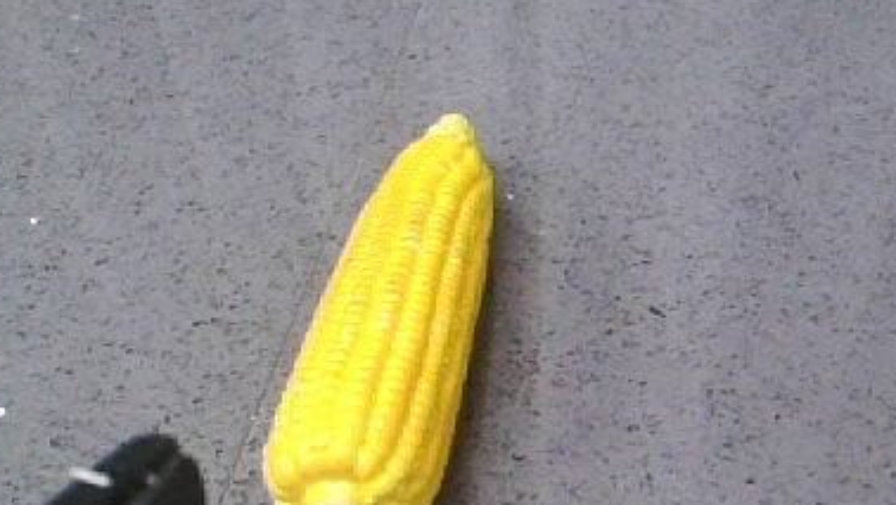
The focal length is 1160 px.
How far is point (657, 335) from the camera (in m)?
0.40
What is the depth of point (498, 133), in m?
0.49
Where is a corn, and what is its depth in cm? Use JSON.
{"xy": [359, 449], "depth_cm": 30.2}
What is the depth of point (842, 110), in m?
0.50
